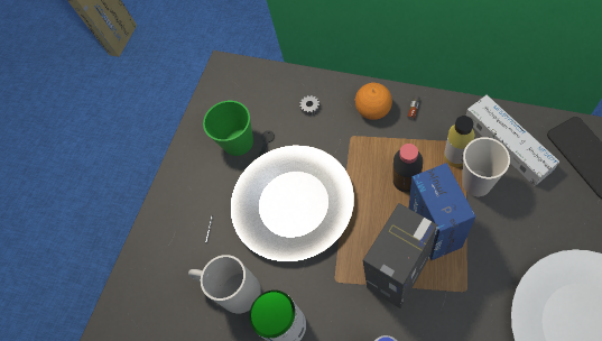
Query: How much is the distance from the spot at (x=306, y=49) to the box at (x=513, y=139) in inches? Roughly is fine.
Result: 31
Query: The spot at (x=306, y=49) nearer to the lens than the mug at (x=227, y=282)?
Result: Nope.
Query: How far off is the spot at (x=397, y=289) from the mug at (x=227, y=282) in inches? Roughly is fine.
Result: 12
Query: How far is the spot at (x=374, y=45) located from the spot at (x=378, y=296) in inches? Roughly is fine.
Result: 31
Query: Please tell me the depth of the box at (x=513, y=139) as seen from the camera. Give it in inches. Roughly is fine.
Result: 35
